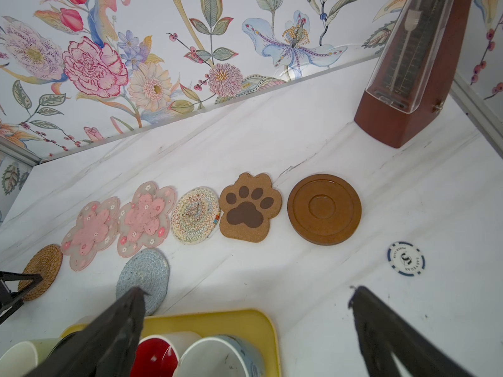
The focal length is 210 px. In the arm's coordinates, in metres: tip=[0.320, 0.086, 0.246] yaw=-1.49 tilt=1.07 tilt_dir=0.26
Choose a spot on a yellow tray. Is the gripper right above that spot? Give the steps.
Yellow tray: at (248, 324)
Going straight down, the gripper lands at: (298, 314)
Error right in the image: about -0.068 m
Error up in the image: about -0.010 m
Image right, in the arm's axes = (cos(yaw), sin(yaw)) = (cos(-1.49), sin(-1.49)) = (0.081, -0.997)
Image up, in the arm's axes = (-sin(yaw), cos(yaw)) = (0.997, 0.081)
Move = error right * image right + error up * image up = -0.068 * (0.081, -0.997) + (-0.010) * (0.997, 0.081) = (-0.015, 0.067) m
Target = tip + move = (0.320, 0.086) + (-0.015, 0.067) = (0.305, 0.153) m
Distance to move = sqrt((-0.015)^2 + 0.067^2) = 0.069 m
Lined up (within 0.02 m)? 0.069 >= 0.02, so no
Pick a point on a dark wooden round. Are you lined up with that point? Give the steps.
Dark wooden round: at (323, 203)
Going straight down, the gripper lands at: (298, 314)
Error right in the image: about 0.061 m
Error up in the image: about 0.141 m
Image right, in the arm's axes = (cos(yaw), sin(yaw)) = (cos(-1.49), sin(-1.49)) = (0.081, -0.997)
Image up, in the arm's axes = (-sin(yaw), cos(yaw)) = (0.997, 0.081)
Move = error right * image right + error up * image up = 0.061 * (0.081, -0.997) + 0.141 * (0.997, 0.081) = (0.146, -0.049) m
Target = tip + move = (0.320, 0.086) + (0.146, -0.049) = (0.466, 0.037) m
Distance to move = sqrt(0.146^2 + (-0.049)^2) = 0.154 m
Lined up (within 0.02 m)? 0.154 >= 0.02, so no
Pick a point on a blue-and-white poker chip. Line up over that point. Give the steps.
Blue-and-white poker chip: at (405, 257)
Going straight down, the gripper lands at: (298, 314)
Error right in the image: about 0.146 m
Error up in the image: about 0.057 m
Image right, in the arm's axes = (cos(yaw), sin(yaw)) = (cos(-1.49), sin(-1.49)) = (0.081, -0.997)
Image up, in the arm's axes = (-sin(yaw), cos(yaw)) = (0.997, 0.081)
Move = error right * image right + error up * image up = 0.146 * (0.081, -0.997) + 0.057 * (0.997, 0.081) = (0.069, -0.141) m
Target = tip + move = (0.320, 0.086) + (0.069, -0.141) = (0.389, -0.055) m
Distance to move = sqrt(0.069^2 + (-0.141)^2) = 0.157 m
Lined up already (within 0.02 m)? 0.157 >= 0.02, so no
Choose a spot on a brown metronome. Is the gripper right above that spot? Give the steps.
Brown metronome: at (405, 93)
Going straight down, the gripper lands at: (298, 314)
Error right in the image: about 0.192 m
Error up in the image: about 0.244 m
Image right, in the arm's axes = (cos(yaw), sin(yaw)) = (cos(-1.49), sin(-1.49)) = (0.081, -0.997)
Image up, in the arm's axes = (-sin(yaw), cos(yaw)) = (0.997, 0.081)
Move = error right * image right + error up * image up = 0.192 * (0.081, -0.997) + 0.244 * (0.997, 0.081) = (0.259, -0.172) m
Target = tip + move = (0.320, 0.086) + (0.259, -0.172) = (0.579, -0.086) m
Distance to move = sqrt(0.259^2 + (-0.172)^2) = 0.311 m
Lined up (within 0.02 m)? 0.311 >= 0.02, so no
